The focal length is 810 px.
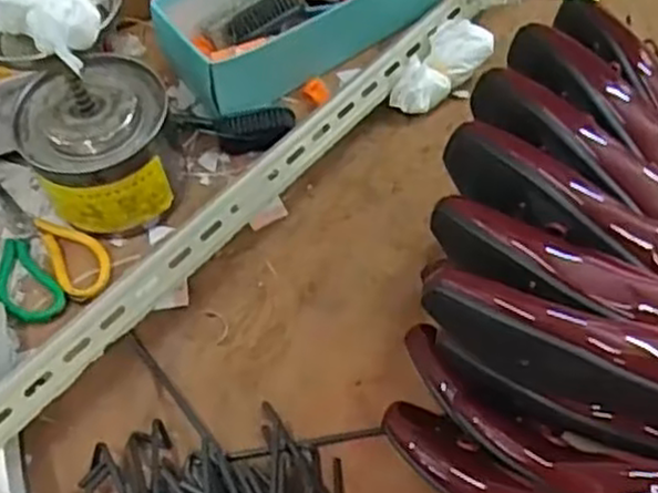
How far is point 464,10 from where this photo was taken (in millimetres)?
879

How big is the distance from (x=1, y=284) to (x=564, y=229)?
1.701 ft

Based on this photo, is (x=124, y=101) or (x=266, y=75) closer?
(x=124, y=101)

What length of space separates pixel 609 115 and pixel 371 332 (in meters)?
0.297

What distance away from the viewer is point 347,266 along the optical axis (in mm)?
762

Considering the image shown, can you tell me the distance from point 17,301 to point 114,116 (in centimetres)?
19.3

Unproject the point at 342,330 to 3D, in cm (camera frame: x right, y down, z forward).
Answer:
(1.2, 7.5, 72.6)

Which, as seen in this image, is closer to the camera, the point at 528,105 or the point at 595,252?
the point at 595,252

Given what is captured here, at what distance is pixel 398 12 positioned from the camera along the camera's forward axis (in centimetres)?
85.3

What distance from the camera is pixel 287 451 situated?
25.61 inches

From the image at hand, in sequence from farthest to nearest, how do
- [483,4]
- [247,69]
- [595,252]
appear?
[483,4] > [247,69] > [595,252]

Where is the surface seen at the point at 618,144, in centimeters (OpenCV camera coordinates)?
(18.2, -6.4, 51.1)

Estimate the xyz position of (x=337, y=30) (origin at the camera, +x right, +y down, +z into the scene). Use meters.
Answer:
(0.008, -0.220, 0.827)

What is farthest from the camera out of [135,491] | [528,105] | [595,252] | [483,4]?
[483,4]

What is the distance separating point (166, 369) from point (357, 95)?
0.318 metres

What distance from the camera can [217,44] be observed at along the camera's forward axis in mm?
867

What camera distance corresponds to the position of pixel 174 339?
2.368 feet

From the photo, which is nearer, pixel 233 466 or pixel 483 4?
pixel 233 466

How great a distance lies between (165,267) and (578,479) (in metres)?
0.364

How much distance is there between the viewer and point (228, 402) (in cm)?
69.4

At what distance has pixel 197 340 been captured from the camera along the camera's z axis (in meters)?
0.723

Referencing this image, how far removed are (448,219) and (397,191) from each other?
0.979 ft

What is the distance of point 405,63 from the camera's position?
81.6 centimetres
